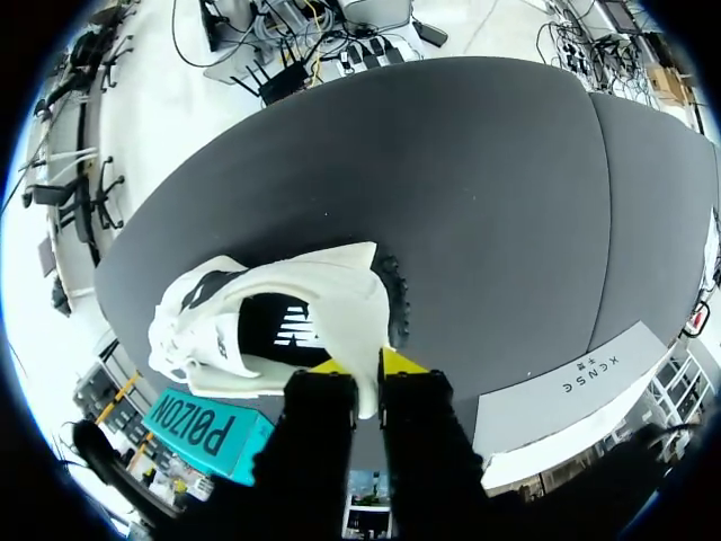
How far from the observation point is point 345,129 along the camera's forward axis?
6.90 inches

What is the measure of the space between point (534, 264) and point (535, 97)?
0.17 meters

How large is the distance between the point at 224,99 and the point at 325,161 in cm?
115.5

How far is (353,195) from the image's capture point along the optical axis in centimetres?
19.6

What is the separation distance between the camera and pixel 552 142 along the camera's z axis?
0.15 metres

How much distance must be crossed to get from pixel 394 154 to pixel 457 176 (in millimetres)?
56

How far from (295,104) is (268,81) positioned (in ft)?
2.67

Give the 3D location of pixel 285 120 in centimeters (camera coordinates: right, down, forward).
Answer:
(-7.2, -13.0, 17.6)

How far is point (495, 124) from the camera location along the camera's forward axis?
0.16m

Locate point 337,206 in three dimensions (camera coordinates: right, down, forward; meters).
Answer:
(-0.024, -0.051, 0.201)

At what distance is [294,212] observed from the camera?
0.21 m

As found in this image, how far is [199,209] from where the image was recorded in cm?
21.8

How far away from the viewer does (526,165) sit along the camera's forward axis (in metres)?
0.16

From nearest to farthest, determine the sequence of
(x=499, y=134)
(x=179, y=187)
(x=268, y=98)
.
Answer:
(x=499, y=134) < (x=179, y=187) < (x=268, y=98)

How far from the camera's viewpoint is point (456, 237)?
198 millimetres

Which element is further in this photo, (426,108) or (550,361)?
(550,361)

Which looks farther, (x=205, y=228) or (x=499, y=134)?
(x=205, y=228)

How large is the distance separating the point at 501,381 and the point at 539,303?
0.412 feet

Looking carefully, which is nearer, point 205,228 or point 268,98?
point 205,228

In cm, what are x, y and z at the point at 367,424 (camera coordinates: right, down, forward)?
(0.4, 25.5, 32.0)

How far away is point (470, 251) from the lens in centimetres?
20.1

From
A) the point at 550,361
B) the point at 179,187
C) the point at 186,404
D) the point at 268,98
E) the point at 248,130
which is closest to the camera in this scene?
the point at 248,130

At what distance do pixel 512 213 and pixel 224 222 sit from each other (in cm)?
28.6
